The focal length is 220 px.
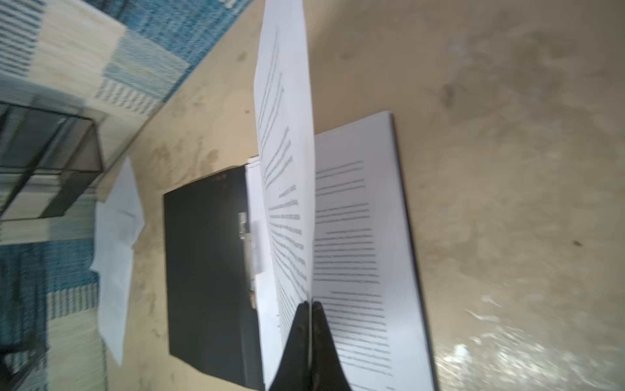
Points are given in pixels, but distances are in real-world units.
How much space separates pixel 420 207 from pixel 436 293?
0.249ft

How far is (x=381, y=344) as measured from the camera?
0.227 metres

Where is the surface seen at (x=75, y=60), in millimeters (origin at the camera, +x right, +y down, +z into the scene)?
(-424, -225, 398)

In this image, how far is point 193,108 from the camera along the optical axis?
431mm

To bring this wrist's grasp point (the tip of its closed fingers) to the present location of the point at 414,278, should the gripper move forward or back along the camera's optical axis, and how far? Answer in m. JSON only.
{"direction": "forward", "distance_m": 0.119}

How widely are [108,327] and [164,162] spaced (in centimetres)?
52.1

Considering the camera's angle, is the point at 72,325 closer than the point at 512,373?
No

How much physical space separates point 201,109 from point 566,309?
0.521 m

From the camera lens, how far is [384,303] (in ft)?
0.743

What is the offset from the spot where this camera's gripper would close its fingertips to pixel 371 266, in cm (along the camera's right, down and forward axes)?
(6.8, 2.3, 14.2)

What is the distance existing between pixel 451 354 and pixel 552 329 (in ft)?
0.244

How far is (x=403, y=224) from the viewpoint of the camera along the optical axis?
0.724 feet

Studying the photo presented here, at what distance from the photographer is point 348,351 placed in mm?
245

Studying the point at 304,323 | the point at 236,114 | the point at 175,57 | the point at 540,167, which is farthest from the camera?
the point at 175,57

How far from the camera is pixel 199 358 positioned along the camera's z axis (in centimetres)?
38.8

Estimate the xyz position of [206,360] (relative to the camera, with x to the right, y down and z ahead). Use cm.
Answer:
(-17.6, 26.9, 37.6)

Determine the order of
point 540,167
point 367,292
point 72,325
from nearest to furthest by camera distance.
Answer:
1. point 540,167
2. point 367,292
3. point 72,325

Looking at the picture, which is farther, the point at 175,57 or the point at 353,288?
the point at 175,57

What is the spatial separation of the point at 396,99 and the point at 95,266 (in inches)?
38.06

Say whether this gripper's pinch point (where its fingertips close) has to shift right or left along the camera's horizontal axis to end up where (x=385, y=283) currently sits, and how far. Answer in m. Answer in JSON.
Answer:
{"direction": "right", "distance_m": 0.080}

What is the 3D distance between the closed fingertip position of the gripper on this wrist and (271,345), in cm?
25.6

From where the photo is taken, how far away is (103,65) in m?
0.417

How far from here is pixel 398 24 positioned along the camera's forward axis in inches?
9.12

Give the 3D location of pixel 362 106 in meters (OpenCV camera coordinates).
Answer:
(0.061, -0.092, 0.249)

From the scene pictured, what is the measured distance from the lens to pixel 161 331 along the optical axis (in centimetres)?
46.7

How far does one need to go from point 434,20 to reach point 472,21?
3.3 centimetres
